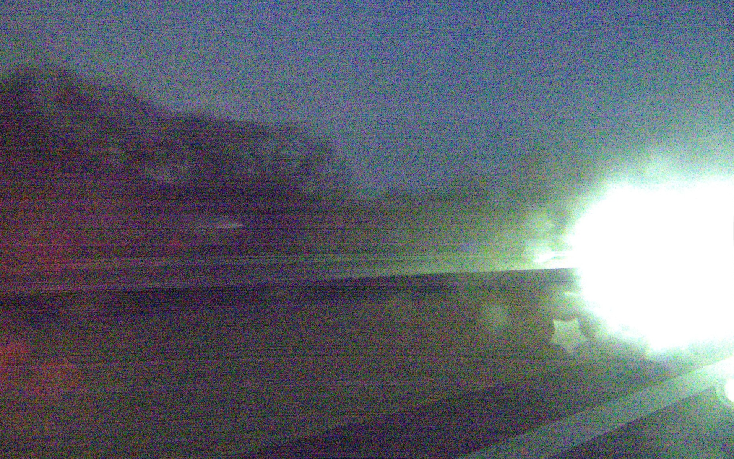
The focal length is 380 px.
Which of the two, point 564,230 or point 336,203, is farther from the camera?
point 564,230

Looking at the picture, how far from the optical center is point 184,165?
39996 millimetres

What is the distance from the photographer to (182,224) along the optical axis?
967 inches

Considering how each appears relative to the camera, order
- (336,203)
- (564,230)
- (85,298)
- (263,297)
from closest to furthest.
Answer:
(85,298), (263,297), (336,203), (564,230)

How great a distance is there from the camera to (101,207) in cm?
2231

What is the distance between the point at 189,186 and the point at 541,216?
121 feet

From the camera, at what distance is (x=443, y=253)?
33.4 meters

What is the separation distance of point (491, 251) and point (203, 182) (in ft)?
85.5

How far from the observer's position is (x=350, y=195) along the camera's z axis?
31152 millimetres

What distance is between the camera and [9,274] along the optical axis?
1897 cm

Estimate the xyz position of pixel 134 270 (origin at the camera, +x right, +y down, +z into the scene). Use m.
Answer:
(-13.57, 2.11, 21.71)

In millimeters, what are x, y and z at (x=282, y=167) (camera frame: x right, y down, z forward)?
(-9077, -6438, 39106)

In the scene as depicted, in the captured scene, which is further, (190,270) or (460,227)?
(460,227)

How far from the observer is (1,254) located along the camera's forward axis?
19.0 meters

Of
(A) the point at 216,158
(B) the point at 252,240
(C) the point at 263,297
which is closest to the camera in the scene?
(C) the point at 263,297

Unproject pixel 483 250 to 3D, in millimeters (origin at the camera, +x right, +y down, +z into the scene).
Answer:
(10794, 1697, 35941)

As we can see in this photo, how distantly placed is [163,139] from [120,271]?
51.2 ft

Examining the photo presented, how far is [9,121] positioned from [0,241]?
16389mm

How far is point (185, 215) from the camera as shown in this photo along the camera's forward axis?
24629mm

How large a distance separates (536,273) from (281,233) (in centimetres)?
2268

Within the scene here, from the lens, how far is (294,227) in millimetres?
28624

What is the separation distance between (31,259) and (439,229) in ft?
96.4

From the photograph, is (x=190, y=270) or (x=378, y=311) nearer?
(x=378, y=311)
